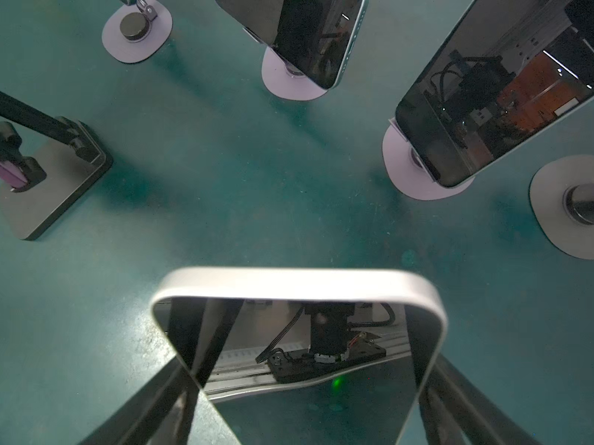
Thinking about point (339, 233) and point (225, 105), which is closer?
point (339, 233)

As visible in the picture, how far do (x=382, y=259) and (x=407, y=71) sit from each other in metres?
0.181

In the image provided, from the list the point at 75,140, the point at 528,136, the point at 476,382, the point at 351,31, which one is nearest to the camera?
the point at 528,136

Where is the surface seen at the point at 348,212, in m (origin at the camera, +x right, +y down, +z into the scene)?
(0.049, -0.009, 0.230)

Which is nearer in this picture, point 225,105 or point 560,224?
point 560,224

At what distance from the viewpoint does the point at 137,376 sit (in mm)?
232

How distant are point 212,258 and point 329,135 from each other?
0.159 m

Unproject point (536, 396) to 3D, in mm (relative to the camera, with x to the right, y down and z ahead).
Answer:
(181, 124, 185)

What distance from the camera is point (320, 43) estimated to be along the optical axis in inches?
7.04

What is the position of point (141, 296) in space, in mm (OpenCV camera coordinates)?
(-145, 65, 244)

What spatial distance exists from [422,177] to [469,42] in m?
0.112

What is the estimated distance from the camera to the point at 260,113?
10.28 inches

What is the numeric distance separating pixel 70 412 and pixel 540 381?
1.274 ft

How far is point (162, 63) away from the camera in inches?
11.43

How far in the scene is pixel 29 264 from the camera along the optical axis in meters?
0.267

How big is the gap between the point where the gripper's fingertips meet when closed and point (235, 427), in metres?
0.046

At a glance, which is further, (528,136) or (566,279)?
(566,279)

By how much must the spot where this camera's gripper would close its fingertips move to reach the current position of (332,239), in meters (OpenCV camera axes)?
(0.030, -0.033, 0.132)

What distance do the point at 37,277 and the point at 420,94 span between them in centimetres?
37.8

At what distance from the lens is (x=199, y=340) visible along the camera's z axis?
0.069 meters

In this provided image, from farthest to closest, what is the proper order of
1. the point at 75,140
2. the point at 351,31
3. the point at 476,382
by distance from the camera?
the point at 75,140 → the point at 476,382 → the point at 351,31

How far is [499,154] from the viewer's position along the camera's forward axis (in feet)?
0.445

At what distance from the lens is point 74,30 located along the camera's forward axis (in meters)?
0.317

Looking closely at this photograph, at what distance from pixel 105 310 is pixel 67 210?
0.110m

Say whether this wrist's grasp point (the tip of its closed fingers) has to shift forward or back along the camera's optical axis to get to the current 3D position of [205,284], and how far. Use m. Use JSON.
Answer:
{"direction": "back", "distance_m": 0.039}

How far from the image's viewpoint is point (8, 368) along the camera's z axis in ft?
0.820

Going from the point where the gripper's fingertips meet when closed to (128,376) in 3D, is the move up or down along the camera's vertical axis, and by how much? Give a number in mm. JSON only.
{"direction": "down", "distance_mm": 79}
